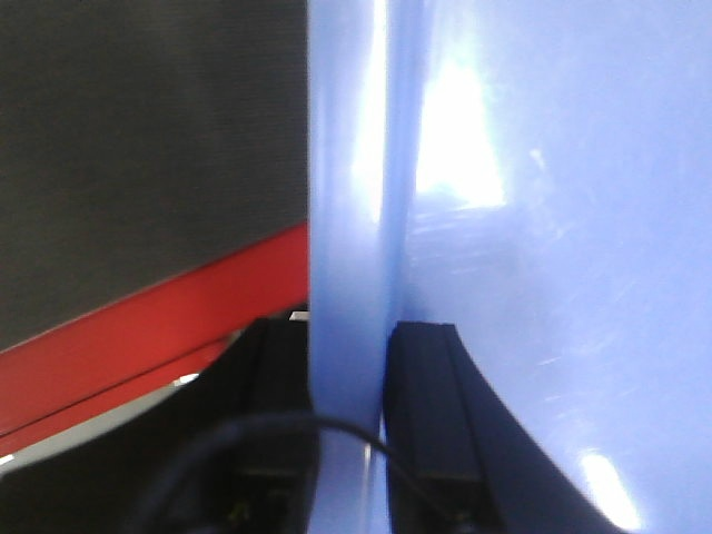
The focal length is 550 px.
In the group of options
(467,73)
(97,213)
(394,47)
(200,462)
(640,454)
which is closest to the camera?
(200,462)

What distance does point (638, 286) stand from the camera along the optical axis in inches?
5.43

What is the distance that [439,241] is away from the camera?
0.132 metres

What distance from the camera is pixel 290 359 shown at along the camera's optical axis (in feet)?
0.313

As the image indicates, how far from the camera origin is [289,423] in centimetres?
8.0

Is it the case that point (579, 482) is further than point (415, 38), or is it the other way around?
point (579, 482)

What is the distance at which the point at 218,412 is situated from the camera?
0.077 meters

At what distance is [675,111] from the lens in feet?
0.409

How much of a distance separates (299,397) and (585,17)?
0.320 feet

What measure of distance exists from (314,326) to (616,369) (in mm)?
94

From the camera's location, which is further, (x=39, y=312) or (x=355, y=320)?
(x=39, y=312)

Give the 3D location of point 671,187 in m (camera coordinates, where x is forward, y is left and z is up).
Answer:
(0.130, -0.077, 0.013)

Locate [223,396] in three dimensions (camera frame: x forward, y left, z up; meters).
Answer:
(0.081, 0.018, -0.023)

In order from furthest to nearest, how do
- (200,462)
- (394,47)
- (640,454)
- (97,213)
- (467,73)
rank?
(97,213), (640,454), (467,73), (394,47), (200,462)

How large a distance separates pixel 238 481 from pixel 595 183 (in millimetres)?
102

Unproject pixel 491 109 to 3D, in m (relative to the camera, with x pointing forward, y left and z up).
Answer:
(0.122, -0.032, 0.029)

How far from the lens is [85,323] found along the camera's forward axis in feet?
0.805

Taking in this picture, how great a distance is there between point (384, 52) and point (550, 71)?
0.162ft

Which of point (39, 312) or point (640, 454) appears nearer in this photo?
point (640, 454)

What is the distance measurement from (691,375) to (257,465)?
0.132 m

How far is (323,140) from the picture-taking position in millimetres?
89

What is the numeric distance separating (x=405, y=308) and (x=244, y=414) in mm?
66

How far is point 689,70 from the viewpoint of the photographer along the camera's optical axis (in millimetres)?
121
